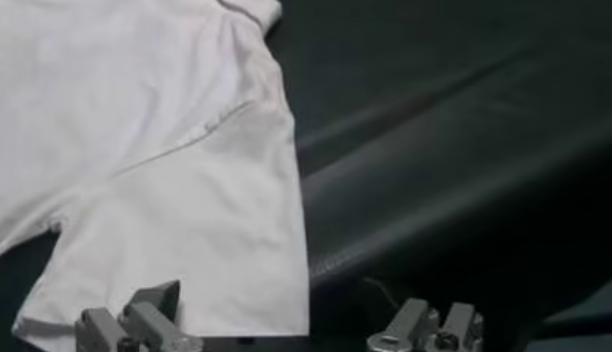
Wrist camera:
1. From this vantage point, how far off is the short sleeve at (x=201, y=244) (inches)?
10.5 inches
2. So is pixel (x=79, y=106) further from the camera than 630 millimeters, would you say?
no
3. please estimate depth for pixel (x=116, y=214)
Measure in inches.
11.2 inches
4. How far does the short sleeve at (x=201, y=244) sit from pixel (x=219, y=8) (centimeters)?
23.9 centimeters
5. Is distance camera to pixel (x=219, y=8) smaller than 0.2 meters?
no
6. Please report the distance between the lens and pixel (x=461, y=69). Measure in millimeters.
340 millimeters
